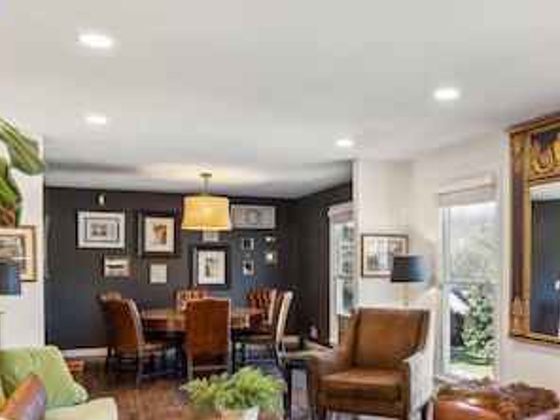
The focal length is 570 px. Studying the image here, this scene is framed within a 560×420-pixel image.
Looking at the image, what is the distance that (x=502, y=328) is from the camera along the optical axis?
4440 mm

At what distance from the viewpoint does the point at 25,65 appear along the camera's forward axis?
3.42 metres

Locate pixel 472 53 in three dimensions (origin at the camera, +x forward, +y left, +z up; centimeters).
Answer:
(293, -101, 80)

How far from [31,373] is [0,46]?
69.8 inches

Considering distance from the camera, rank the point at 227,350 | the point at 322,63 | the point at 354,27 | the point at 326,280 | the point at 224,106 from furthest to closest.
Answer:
the point at 326,280 → the point at 227,350 → the point at 224,106 → the point at 322,63 → the point at 354,27

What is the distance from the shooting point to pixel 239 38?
2.91 meters

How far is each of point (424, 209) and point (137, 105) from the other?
2900 millimetres

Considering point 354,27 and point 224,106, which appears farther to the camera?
point 224,106

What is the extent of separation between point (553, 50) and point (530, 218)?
1.74 metres

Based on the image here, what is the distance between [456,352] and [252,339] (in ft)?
8.85

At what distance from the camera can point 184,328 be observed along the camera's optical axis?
633 cm

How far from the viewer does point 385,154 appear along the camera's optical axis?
5666mm

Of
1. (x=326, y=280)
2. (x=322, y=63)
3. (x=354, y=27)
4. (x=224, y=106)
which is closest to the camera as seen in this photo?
(x=354, y=27)

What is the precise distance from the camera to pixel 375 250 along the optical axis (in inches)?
229

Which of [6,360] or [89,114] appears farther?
[89,114]

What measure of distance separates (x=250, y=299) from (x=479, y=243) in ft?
14.4

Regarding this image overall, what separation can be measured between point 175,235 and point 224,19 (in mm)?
6454

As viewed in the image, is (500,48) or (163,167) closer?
(500,48)

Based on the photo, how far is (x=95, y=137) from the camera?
17.2ft

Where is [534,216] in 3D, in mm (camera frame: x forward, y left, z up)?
(4165, -1981, -44)

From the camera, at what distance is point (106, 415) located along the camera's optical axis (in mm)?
3423

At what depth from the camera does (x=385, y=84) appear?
349 cm

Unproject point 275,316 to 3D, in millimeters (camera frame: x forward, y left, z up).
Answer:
(6958, 30, -1325)
